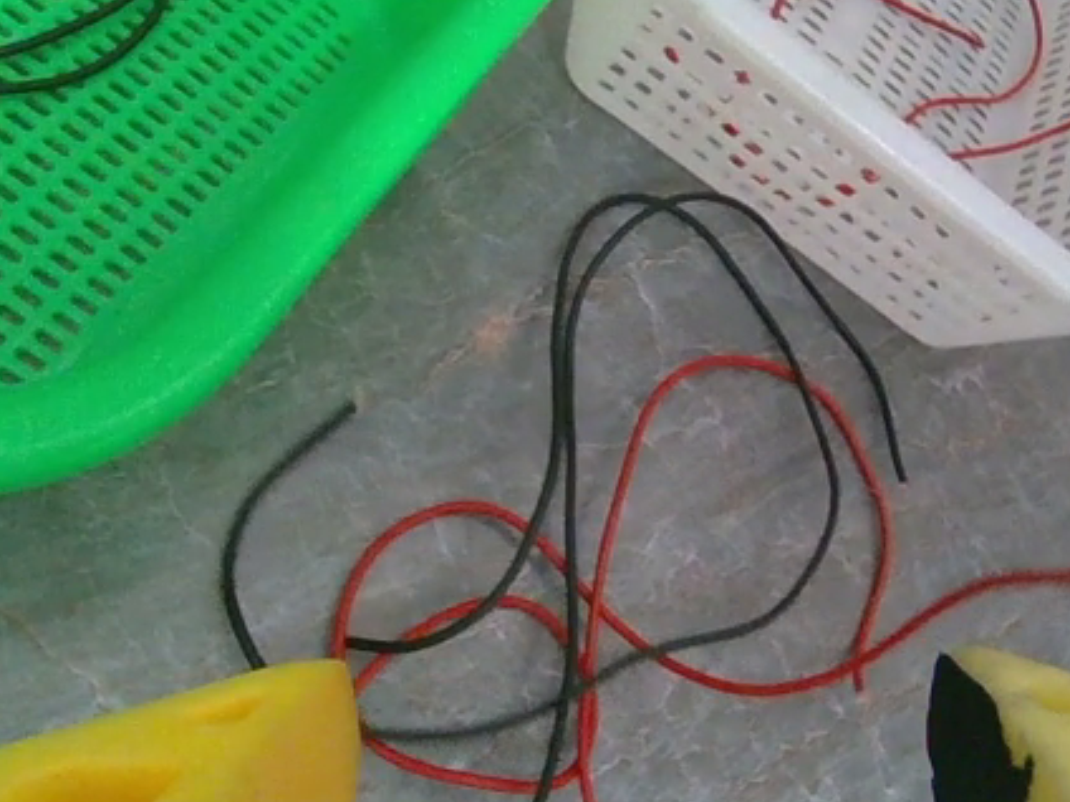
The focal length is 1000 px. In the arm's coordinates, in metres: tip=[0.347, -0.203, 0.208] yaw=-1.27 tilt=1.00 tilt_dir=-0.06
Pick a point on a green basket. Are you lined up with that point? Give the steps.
Green basket: pixel (59, 266)
Where the gripper would land if lowered vertically: (273, 778)
Offset right in the picture ≈ -0.076 m
Offset up in the picture ≈ 0.124 m
Picture right, in the arm's axes = (cos(yaw), sin(yaw)) = (cos(-1.27), sin(-1.27)) = (0.296, -0.955)
Picture up, in the arm's axes = (-sin(yaw), cos(yaw)) = (0.955, 0.296)
Move = offset right × picture right + offset up × picture up = -0.076 × (0.296, -0.955) + 0.124 × (0.955, 0.296) = (0.096, 0.109) m
Goal = tip + move = (0.347, -0.203) + (0.096, 0.109) = (0.443, -0.094) m
Length of the move = √(0.096² + 0.109²) = 0.145 m
Lined up (within 0.02 m)? 0.145 ≥ 0.02, so no
